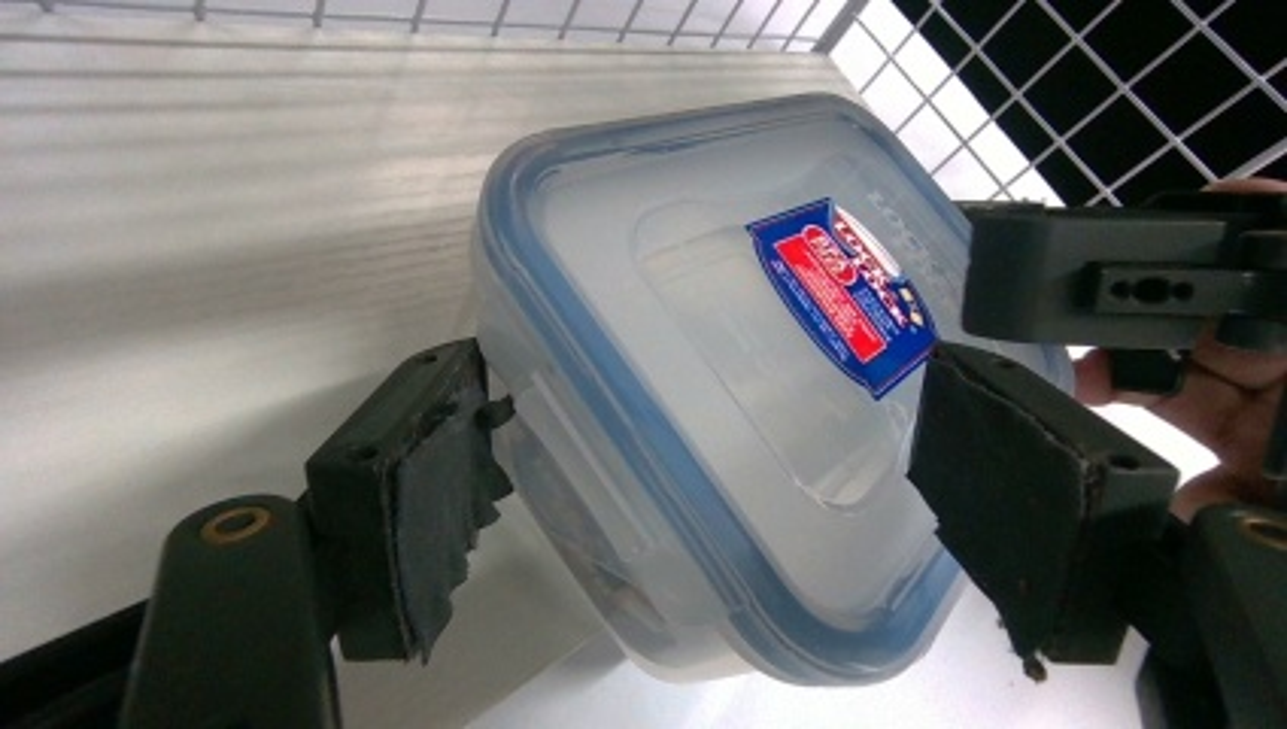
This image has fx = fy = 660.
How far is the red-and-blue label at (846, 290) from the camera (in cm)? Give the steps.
Physical span ≈ 3.2 cm
Edges: (789, 214), (907, 372)
Span in pixels = √((907 − 789)² + (372 − 214)²) = 197 px
Distance = focal length × physical span / span in pixels = 660 × 3.2 / 197 = 10.7 cm
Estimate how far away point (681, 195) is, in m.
0.098
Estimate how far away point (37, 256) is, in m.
0.109
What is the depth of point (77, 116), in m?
0.123
